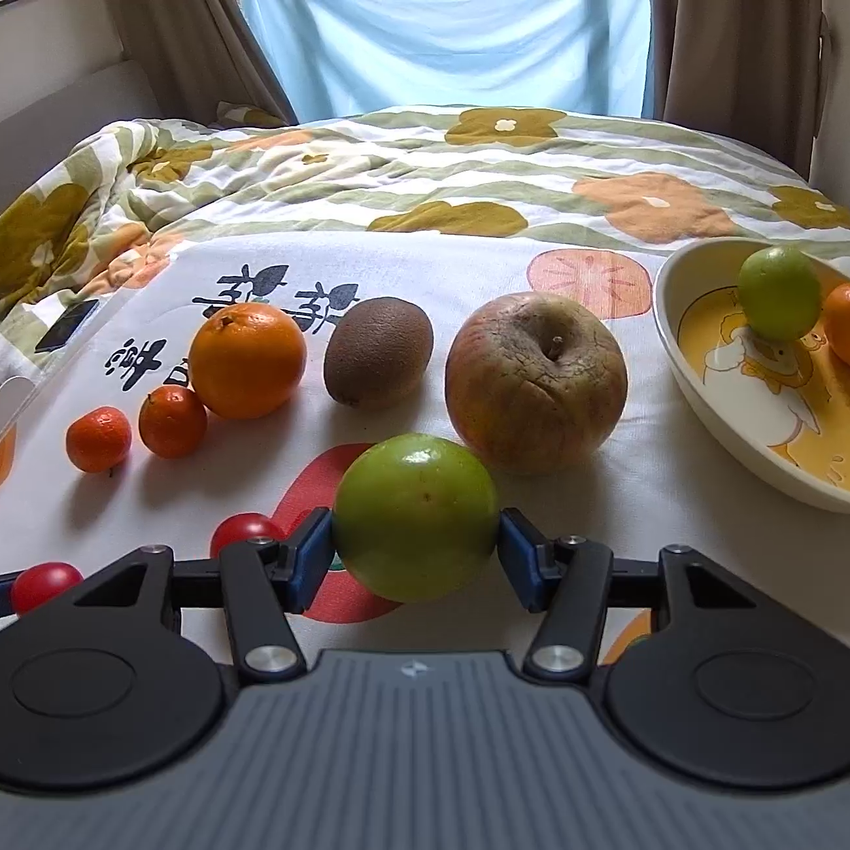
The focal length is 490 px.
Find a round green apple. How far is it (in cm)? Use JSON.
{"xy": [416, 516], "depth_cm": 11.6}
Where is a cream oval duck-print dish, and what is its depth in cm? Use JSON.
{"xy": [778, 420], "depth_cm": 18.6}
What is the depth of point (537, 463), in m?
0.17
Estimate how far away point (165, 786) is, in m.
0.03
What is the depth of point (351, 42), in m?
1.24
